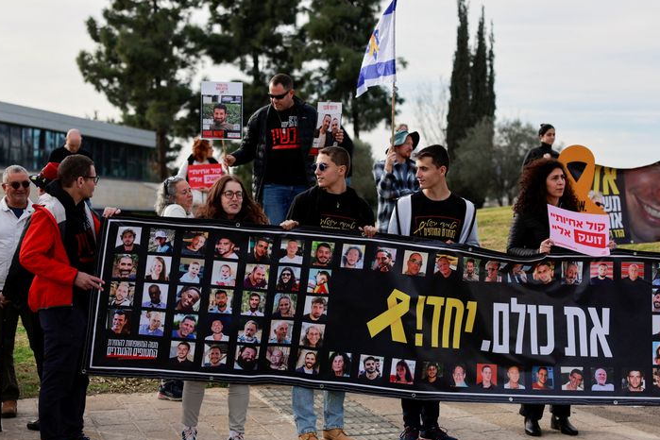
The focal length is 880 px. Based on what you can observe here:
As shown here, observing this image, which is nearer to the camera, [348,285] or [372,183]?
[348,285]

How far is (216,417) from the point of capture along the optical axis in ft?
23.0

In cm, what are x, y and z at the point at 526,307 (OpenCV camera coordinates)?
(139, 62, 621)

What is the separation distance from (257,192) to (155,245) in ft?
9.18

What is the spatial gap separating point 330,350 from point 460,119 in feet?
174

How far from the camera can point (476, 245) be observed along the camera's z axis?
20.4 ft

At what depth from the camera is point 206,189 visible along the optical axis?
39.0 ft

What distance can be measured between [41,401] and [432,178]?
3.07 metres

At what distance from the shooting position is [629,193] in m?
14.6

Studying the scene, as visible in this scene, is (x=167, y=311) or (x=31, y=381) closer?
(x=167, y=311)

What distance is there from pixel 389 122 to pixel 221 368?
1456 inches

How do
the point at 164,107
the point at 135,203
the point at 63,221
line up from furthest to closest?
1. the point at 135,203
2. the point at 164,107
3. the point at 63,221

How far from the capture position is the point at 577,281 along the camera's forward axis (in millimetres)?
6298

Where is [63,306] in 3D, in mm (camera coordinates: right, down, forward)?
(-1691, 549, 5575)

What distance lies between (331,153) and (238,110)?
3.66 meters

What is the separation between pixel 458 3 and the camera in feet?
206

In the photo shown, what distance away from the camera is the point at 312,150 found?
8.34 meters

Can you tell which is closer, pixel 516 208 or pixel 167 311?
pixel 167 311

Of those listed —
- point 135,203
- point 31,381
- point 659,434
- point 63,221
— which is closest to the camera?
point 63,221

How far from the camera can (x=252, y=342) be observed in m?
5.89

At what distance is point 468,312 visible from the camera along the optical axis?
612cm

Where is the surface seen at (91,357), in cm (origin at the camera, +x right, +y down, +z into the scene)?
(-156, 89, 572)

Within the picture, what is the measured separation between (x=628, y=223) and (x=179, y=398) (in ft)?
31.6
